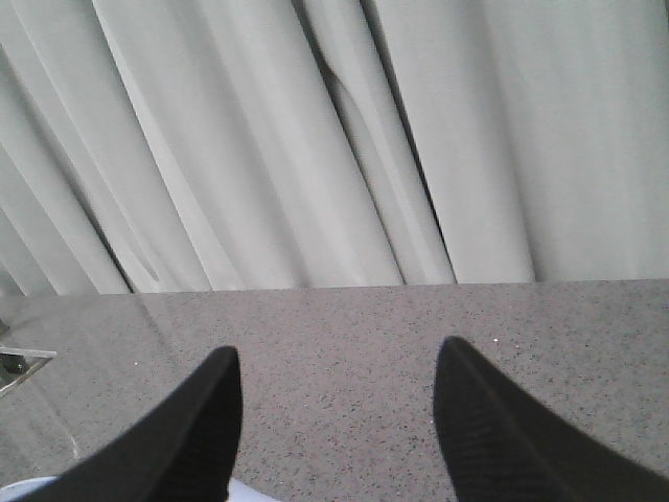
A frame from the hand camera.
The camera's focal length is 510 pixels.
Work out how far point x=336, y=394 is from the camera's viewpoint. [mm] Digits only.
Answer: 539
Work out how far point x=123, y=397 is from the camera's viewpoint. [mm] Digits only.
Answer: 673
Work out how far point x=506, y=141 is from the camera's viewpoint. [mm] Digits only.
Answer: 556
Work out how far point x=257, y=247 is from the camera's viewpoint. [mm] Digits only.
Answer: 778
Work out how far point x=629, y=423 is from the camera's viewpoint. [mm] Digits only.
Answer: 397
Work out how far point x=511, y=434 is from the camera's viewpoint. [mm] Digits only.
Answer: 75
